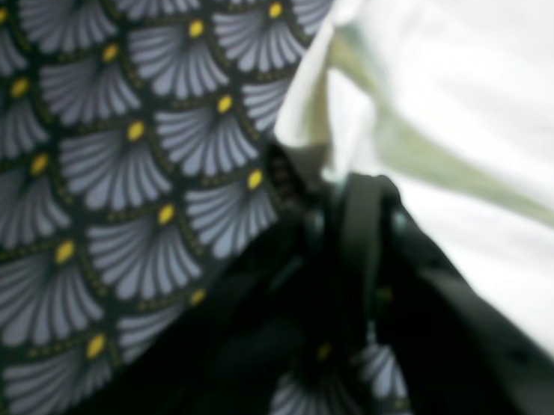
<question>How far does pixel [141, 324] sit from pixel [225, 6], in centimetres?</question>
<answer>Around 10.7 centimetres.</answer>
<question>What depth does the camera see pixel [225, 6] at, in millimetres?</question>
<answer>Around 147 millimetres.</answer>
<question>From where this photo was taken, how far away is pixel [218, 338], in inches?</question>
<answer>Around 2.6 inches.</answer>
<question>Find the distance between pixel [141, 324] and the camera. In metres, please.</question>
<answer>Around 0.119 metres.</answer>
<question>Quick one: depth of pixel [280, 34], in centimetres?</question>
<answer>Around 14.4 centimetres.</answer>
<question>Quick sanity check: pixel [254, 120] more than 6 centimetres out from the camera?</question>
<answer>Yep.</answer>
